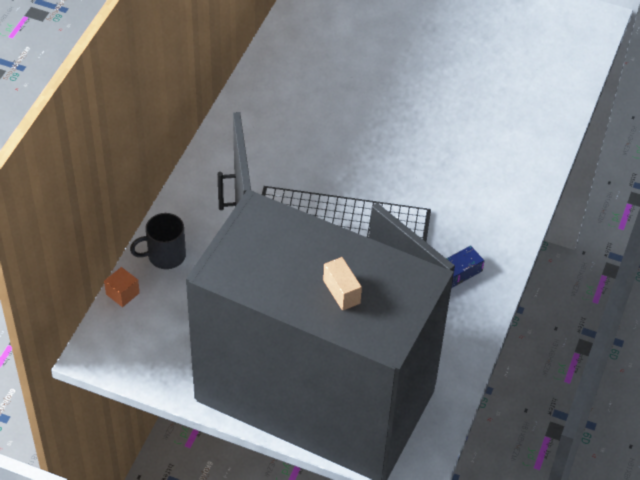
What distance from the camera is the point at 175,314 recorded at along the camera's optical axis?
9.929 ft

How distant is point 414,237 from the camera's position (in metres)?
2.67

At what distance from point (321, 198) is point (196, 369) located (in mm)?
558

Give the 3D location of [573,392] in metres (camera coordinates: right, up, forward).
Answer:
(0.673, -0.405, 4.038)

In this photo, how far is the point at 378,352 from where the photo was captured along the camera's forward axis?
99.24 inches

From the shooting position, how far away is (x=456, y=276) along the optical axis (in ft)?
10.04

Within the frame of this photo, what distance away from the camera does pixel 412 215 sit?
317.8cm

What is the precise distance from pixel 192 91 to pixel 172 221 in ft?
1.39

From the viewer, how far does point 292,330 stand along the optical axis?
255.9 cm

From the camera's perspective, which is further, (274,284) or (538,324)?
(538,324)

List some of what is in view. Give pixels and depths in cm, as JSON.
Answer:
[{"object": "box", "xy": [342, 283], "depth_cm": 254.7}]

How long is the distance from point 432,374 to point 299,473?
1.12 metres

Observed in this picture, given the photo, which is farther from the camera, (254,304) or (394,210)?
(394,210)

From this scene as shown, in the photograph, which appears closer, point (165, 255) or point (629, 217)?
point (165, 255)

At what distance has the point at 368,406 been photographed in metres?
2.62

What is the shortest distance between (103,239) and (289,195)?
39.9 centimetres

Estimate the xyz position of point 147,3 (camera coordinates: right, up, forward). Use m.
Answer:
(-0.337, 0.462, 2.968)

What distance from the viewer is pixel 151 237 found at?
310.3cm
